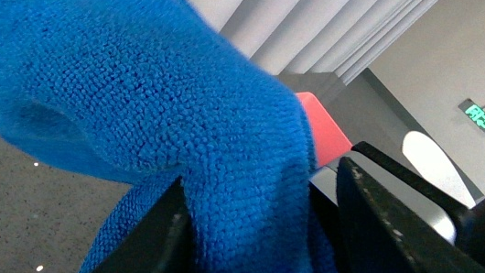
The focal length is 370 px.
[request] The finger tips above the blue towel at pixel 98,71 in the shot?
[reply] No
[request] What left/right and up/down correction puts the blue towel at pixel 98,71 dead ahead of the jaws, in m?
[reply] 0.045 meters left, 0.027 meters up
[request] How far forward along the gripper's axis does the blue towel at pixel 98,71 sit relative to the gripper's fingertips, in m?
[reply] Around 0.009 meters
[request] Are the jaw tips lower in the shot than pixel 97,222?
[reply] No
